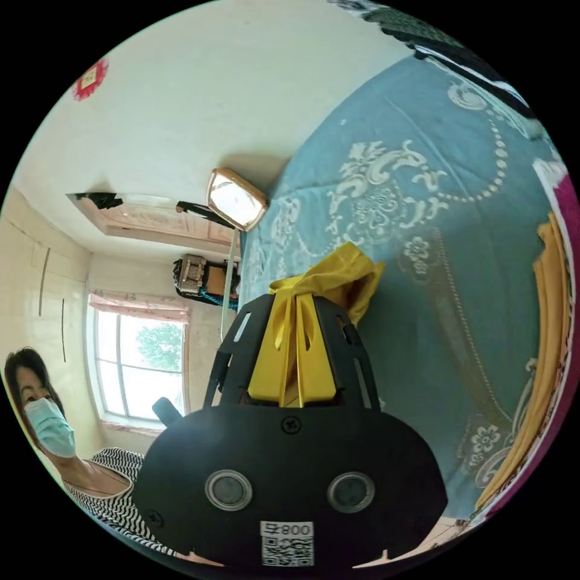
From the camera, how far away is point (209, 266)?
2.376m

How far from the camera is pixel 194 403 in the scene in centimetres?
273.0

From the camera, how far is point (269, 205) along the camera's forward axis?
2.671 feet

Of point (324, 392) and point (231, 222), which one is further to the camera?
point (231, 222)

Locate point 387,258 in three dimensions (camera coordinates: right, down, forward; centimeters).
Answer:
(15.3, -5.8, 24.3)

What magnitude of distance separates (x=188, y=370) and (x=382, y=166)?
3785 millimetres

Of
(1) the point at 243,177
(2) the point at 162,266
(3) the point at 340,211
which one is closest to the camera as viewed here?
(3) the point at 340,211

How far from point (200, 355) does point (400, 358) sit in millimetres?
3490

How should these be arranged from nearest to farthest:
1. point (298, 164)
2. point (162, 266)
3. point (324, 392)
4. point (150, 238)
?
point (324, 392)
point (298, 164)
point (150, 238)
point (162, 266)

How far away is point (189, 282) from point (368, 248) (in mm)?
2393

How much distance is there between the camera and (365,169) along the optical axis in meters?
0.282

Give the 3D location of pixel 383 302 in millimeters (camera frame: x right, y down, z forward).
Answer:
(140, 13, 237)

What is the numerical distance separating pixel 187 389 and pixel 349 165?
13.074 ft

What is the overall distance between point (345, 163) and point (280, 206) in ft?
1.277

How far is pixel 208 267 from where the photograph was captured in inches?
93.13

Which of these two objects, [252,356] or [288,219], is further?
[288,219]

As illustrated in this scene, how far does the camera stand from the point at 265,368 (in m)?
0.068

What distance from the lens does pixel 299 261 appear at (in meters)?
0.492

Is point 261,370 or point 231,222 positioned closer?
point 261,370

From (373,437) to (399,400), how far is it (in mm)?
215

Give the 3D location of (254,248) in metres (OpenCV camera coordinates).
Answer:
(-0.227, -0.276, 0.965)

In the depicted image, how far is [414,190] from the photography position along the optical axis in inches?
7.69

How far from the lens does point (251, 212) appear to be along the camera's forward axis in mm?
920
